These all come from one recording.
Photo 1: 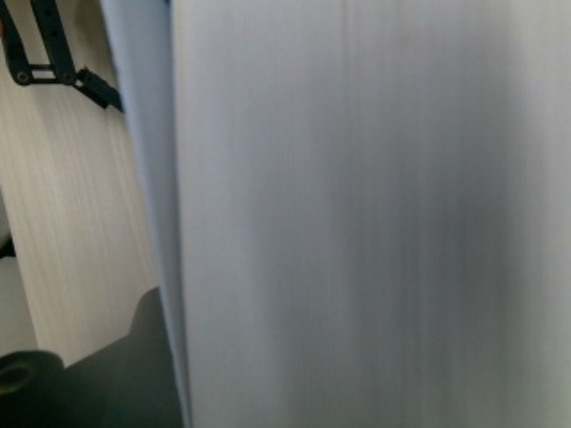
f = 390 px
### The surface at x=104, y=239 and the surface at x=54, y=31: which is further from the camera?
the surface at x=104, y=239

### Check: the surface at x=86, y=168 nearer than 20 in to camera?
yes

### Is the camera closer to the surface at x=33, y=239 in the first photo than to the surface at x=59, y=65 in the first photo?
no

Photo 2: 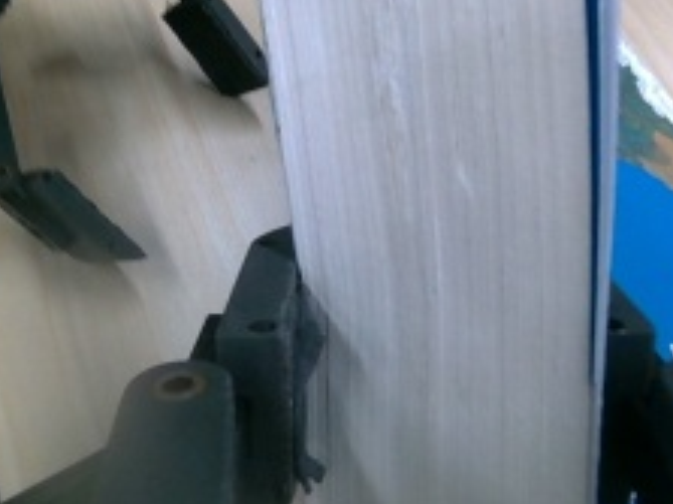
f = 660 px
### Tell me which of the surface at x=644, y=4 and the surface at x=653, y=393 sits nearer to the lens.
the surface at x=653, y=393

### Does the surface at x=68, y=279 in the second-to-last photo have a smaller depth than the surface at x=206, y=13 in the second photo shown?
no

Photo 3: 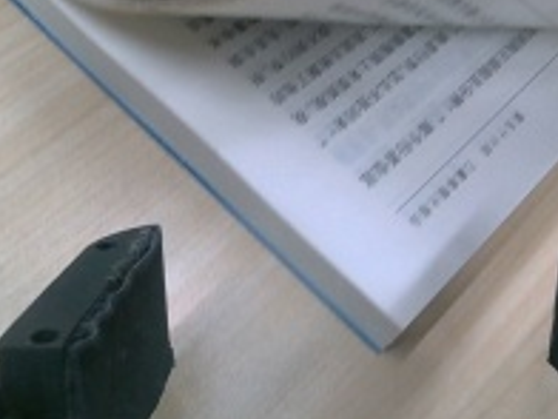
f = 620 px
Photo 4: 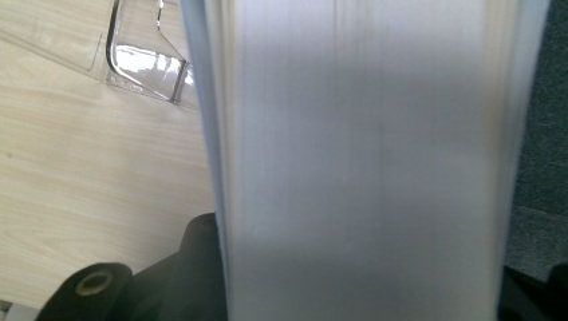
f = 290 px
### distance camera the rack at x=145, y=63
12 in

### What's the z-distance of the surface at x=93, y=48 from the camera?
12 in

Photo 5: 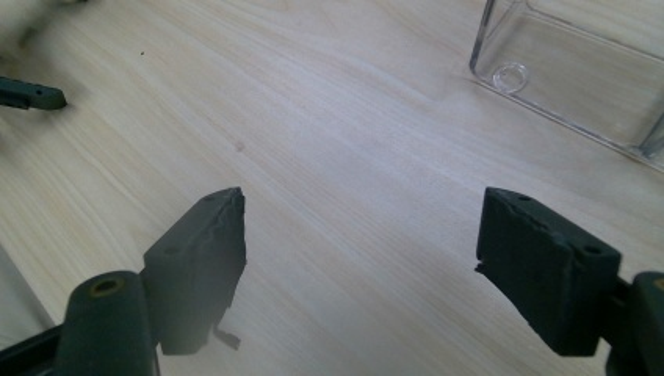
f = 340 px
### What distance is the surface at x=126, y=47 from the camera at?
10 in

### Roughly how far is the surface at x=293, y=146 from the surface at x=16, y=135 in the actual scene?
9 in

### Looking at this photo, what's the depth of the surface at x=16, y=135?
10 in

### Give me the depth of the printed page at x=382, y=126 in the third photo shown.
5 in

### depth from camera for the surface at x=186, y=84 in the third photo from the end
5 in

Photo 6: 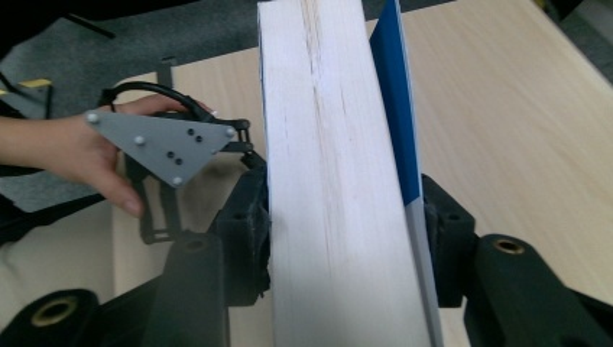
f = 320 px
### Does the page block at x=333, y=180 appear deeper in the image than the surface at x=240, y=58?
no

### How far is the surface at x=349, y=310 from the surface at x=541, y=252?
13 in

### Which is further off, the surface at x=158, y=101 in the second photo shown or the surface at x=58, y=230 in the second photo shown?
the surface at x=158, y=101 in the second photo shown

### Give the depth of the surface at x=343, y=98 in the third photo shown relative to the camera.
5 in

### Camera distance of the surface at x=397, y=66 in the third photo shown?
6 in

